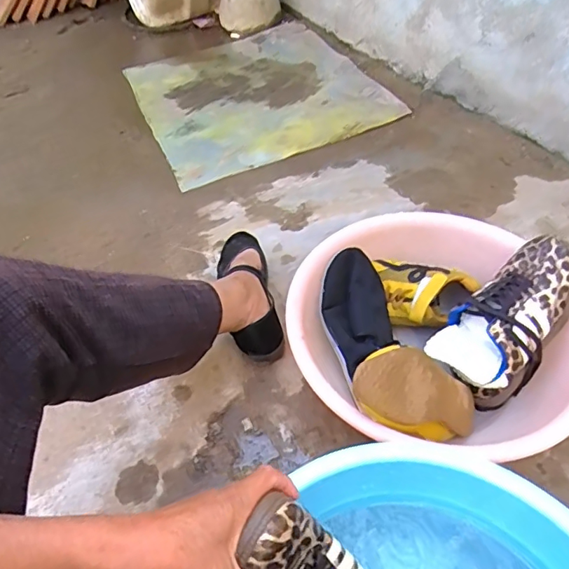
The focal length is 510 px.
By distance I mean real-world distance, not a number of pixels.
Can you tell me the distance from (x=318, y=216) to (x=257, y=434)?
450 millimetres

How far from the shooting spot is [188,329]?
0.59 metres

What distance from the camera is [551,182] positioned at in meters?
0.97

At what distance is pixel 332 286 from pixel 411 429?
0.747 feet

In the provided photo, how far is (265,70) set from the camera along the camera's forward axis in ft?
4.52

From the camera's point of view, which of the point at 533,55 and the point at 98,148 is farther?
the point at 98,148

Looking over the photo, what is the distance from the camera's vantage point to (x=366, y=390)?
541 mm

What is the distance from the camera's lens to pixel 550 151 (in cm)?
102.7

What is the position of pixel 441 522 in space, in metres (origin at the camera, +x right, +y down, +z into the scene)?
(0.156, 0.237, 0.516)

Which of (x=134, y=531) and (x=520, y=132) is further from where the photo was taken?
(x=520, y=132)

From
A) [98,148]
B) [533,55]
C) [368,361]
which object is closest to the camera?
[368,361]

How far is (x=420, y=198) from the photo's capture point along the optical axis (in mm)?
989

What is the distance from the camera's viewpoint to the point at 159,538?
1.076 feet

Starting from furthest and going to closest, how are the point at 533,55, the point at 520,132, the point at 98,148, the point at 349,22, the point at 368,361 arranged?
the point at 349,22, the point at 98,148, the point at 520,132, the point at 533,55, the point at 368,361

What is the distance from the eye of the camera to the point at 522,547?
0.49 m

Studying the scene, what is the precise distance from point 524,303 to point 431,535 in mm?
296

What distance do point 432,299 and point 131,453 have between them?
1.524 feet

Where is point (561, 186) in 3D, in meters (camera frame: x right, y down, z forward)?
(0.518, -0.185, 0.961)

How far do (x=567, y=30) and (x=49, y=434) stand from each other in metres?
1.06

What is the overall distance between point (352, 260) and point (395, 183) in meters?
0.37

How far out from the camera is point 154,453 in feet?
2.13

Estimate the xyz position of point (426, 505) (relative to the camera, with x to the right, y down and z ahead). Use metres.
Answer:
(0.143, 0.222, 0.521)

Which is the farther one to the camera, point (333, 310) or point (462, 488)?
point (333, 310)
